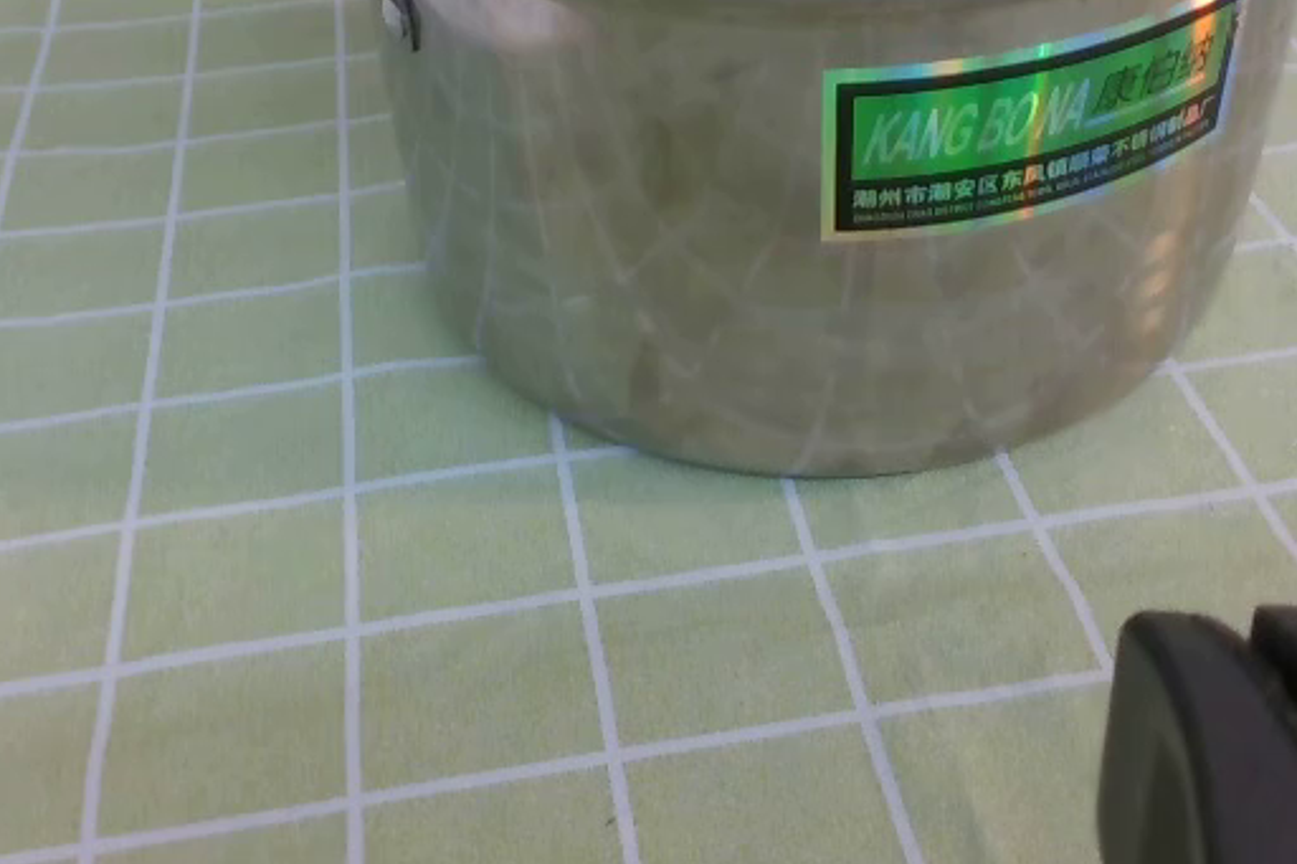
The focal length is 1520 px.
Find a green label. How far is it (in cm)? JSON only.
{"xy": [1024, 105], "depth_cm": 26.3}
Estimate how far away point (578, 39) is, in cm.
26.3
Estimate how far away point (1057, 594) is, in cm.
30.2
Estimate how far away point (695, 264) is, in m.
0.290
